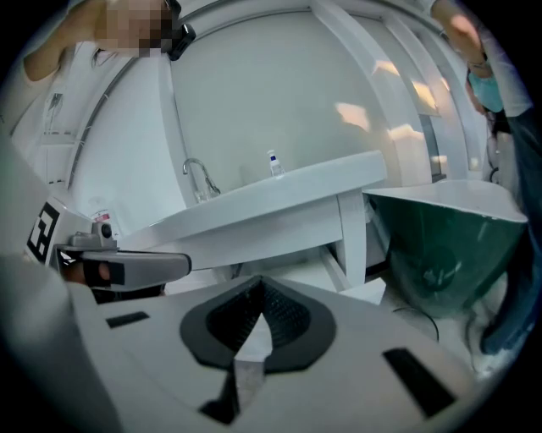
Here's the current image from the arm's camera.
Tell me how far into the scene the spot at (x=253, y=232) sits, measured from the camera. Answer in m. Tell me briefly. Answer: That's 0.23 m.
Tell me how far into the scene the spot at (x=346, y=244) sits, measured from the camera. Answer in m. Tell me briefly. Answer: That's 0.22 m.
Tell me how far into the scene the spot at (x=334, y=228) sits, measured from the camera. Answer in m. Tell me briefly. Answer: That's 0.21 m.
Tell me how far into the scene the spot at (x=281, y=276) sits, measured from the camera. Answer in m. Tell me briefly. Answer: That's 0.34 m.
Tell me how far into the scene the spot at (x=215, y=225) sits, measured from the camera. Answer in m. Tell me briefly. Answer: That's 0.19 m.
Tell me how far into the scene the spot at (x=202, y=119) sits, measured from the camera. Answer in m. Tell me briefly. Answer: That's 0.68 m.
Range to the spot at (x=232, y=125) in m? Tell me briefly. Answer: The depth is 0.69 m.
